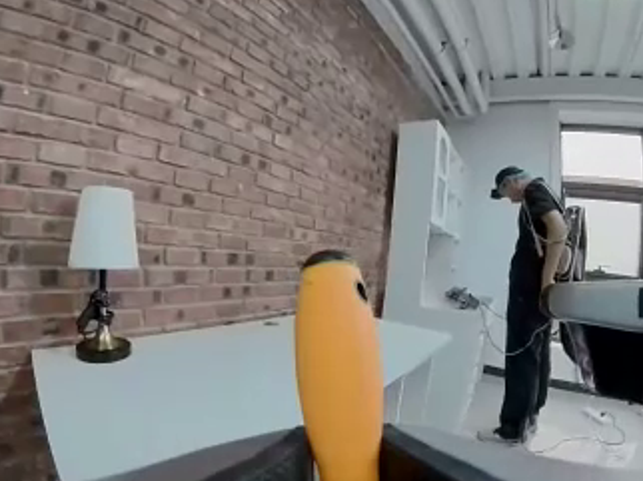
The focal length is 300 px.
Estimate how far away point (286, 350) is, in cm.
86.0
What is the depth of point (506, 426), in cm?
152.1
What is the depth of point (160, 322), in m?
0.825
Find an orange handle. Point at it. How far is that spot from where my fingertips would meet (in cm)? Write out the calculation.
Where the fingertips would meet: at (360, 412), depth ~ 11.0 cm
Orange handle: at (336, 394), depth ~ 8.8 cm
Ahead = object depth - fingertip depth = 8.8 - 11.0 = -2.2 cm
Right of the fingertips ~ -0.9 cm
Down from the fingertips ~ -1.7 cm
Total distance = sqrt(ahead**2 + right**2 + down**2) = sqrt((-2.2)**2 + (-0.9)**2 + (-1.7)**2) = 2.9 cm
